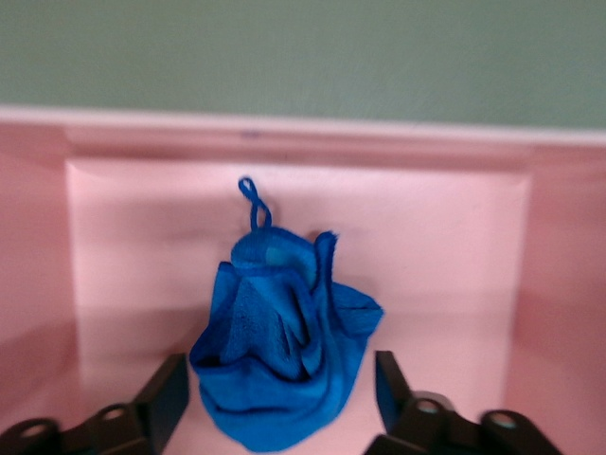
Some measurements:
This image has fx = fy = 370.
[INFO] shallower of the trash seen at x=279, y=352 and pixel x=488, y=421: pixel x=488, y=421
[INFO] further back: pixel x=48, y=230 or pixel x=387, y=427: pixel x=48, y=230
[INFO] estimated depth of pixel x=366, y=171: 239 mm
